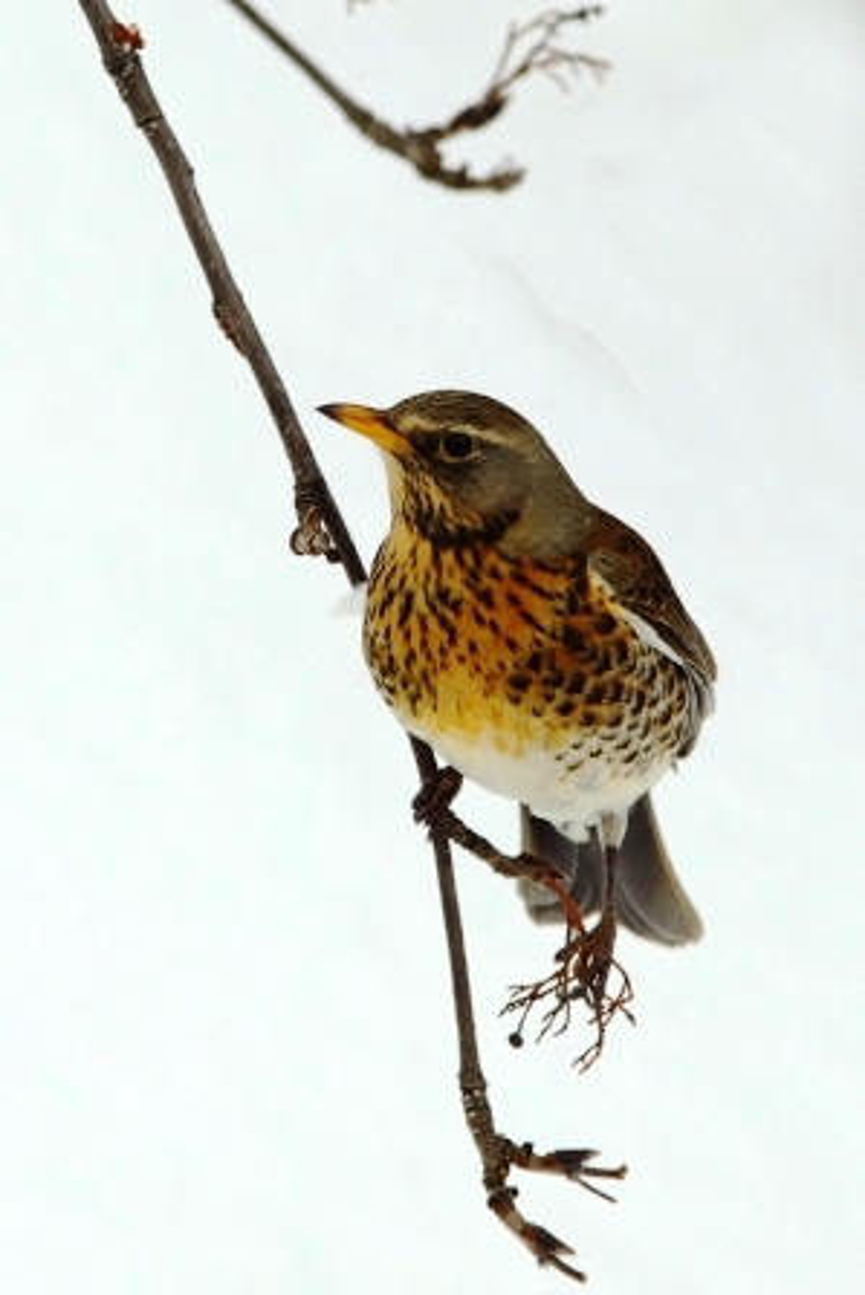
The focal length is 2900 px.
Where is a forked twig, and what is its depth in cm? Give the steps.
Position in the image: (577, 949)
Edge pixels: (432, 767), (606, 1036)
Size in pixels = √((606 − 432)² + (1036 − 767)²) = 320 px
Actual size ≈ 7.6 cm
Distance from the camera = focal length × actual size / size in pixels = 2900 × 7.6 / 320 = 68.9 cm
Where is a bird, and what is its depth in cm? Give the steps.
Position in the image: (533, 651)
Edge pixels: (418, 397), (672, 940)
Size in pixels = √((672 − 418)² + (940 − 397)²) = 599 px
Actual size ≈ 14.5 cm
Distance from the camera = focal length × actual size / size in pixels = 2900 × 14.5 / 599 = 70.2 cm
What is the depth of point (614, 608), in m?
0.712
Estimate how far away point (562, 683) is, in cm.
69.6
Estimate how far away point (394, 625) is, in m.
0.698
